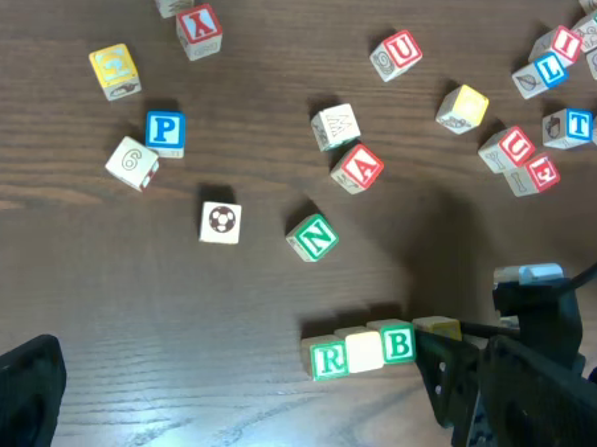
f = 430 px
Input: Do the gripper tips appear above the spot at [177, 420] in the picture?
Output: Yes
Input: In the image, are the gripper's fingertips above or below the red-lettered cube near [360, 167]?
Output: Below
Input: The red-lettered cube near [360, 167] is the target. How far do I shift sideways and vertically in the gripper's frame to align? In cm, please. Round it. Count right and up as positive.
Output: 8, -6
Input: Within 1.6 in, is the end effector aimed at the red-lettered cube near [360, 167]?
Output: No
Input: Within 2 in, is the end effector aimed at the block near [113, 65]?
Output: No
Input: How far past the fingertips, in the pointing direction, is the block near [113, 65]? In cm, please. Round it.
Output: 28
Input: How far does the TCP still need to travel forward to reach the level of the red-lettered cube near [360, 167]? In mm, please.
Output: 275
